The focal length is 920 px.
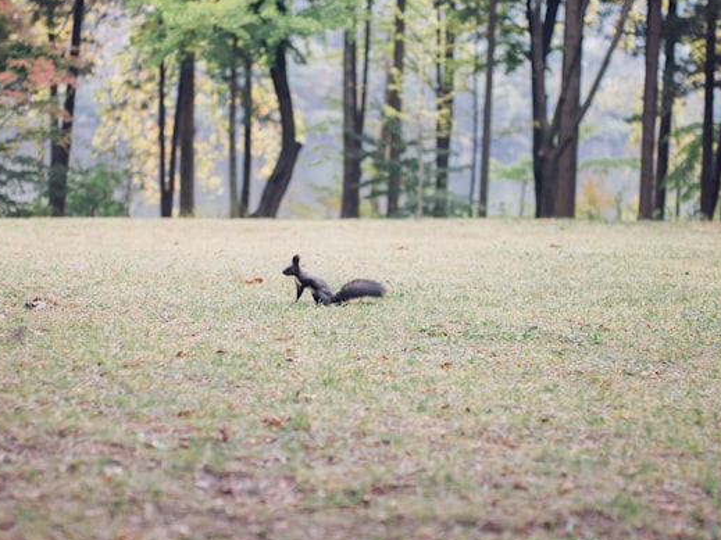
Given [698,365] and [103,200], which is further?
[103,200]

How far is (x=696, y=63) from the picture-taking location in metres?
25.8

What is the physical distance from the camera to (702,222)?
16447 millimetres

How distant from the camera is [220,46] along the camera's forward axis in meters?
20.0

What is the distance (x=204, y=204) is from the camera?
6516 cm

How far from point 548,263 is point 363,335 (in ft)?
14.0

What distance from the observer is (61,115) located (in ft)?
58.0

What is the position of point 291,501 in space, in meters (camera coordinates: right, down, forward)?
(-0.23, 0.77, 3.10)

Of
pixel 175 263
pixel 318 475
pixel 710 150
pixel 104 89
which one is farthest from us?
pixel 104 89

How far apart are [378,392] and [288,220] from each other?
42.4 ft

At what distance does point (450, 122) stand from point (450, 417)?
859 inches

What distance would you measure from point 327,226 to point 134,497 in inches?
475

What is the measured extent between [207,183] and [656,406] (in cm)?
3644

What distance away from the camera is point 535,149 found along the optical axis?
71.4 feet

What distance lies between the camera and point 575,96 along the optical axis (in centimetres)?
1821

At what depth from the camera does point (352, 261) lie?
9.41 metres

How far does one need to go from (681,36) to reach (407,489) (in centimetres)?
2292

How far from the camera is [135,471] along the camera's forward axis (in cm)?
327

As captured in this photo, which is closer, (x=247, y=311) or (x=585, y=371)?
(x=585, y=371)

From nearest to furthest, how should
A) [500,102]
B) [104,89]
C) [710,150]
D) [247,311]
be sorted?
[247,311] → [710,150] → [104,89] → [500,102]

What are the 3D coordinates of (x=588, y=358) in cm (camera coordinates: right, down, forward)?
(128, 50, 524)

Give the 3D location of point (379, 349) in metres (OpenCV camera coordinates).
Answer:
(0.11, 0.45, 5.29)

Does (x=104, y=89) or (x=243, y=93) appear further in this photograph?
(x=104, y=89)
